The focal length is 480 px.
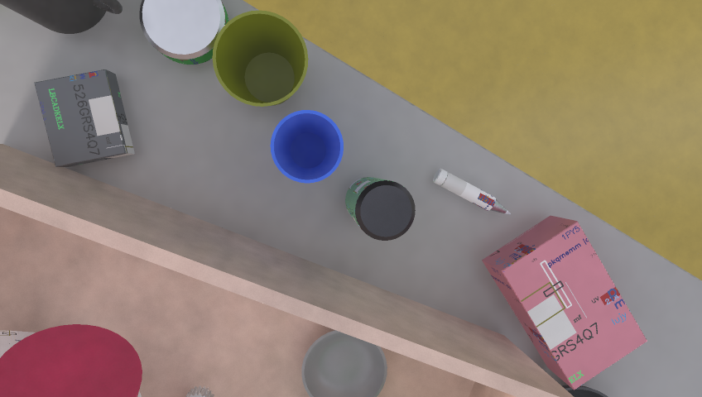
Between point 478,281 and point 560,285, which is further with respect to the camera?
point 478,281

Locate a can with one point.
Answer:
(381,208)

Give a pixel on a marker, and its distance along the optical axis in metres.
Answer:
[468,191], 0.539 metres

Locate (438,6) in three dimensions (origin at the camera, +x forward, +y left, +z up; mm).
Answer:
(1350, -246, 542)

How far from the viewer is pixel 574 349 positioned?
51.7 centimetres

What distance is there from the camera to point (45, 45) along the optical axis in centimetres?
50.9

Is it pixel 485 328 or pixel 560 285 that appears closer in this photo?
pixel 560 285

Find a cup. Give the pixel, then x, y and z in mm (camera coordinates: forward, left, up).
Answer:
(306,146), at (535, 49, 58)

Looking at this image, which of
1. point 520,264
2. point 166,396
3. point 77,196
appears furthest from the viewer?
point 166,396

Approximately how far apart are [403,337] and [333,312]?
6.2 cm

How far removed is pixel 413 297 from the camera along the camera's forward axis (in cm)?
56.0

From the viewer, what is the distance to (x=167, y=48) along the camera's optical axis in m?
0.49

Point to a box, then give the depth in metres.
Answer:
(84, 118), 0.492 metres

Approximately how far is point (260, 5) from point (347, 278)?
40.16 inches

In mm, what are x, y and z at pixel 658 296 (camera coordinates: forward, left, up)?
(585, -375, -120)

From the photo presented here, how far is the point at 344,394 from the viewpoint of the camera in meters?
0.55

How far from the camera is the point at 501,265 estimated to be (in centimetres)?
51.7

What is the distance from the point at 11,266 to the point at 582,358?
62.5 cm

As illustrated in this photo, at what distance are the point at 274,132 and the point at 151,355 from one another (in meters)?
0.30

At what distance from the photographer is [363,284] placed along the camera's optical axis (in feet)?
1.77

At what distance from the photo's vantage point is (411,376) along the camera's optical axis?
564 mm
